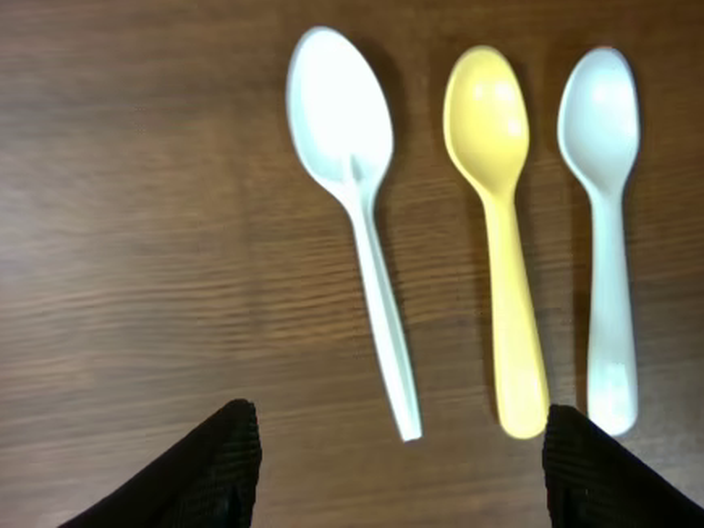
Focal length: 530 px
how much further does the gripper need to advance to be level with the white spoon located at (601,104)
=> 13.9 centimeters
Q: lateral offset of the white spoon located at (601,104) from the end effector's fingertips.
=> right 7.9 centimeters
Seen from my wrist camera, is the white spoon located at (601,104) above or below my line, and how far?
=> up 3.2 centimeters
